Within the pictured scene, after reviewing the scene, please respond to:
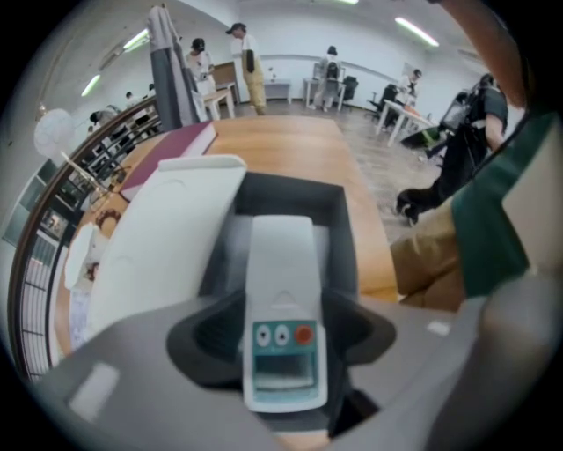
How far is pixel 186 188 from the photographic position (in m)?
0.130

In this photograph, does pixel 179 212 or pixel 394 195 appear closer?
pixel 179 212

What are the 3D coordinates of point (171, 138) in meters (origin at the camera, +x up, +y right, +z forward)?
(0.251, -0.321, 0.274)

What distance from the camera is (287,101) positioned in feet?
8.616

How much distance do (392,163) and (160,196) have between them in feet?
7.521

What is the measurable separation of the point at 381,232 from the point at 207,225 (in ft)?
0.795

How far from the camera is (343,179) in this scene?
0.807 ft

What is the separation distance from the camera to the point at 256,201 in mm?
187

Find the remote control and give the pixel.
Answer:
(279,292)

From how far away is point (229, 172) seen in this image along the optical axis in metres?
0.143

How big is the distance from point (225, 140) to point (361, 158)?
1729mm

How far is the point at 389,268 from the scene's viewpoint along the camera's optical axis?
0.523ft

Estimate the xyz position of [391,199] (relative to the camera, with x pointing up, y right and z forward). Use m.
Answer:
(0.270, 1.118, 1.133)

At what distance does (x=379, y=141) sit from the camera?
1734 millimetres

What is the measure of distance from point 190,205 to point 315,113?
3.186 meters

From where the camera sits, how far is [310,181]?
5.96 inches

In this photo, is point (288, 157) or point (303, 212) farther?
point (288, 157)

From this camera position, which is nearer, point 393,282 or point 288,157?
point 393,282
